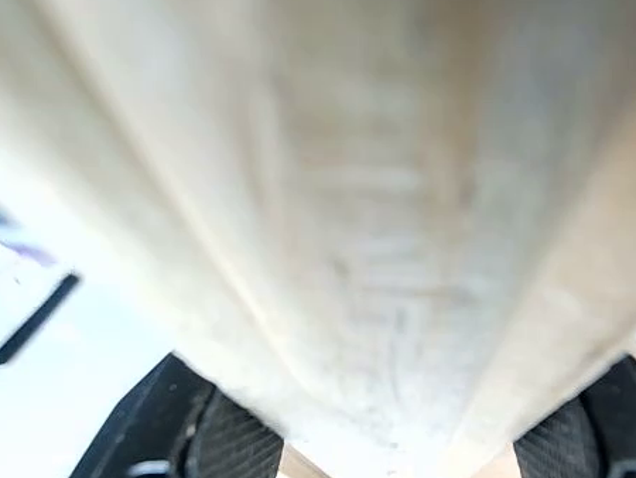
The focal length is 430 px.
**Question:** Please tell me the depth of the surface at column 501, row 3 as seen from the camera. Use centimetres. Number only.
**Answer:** 4.0

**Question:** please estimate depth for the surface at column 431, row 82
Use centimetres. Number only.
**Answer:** 4.3

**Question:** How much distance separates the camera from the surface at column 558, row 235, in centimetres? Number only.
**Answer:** 4.5

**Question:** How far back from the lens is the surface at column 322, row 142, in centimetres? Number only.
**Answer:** 4.7

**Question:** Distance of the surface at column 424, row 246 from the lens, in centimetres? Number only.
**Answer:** 4.8

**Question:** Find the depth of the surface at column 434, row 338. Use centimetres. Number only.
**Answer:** 5.6

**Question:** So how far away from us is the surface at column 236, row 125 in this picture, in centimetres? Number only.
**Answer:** 4.9

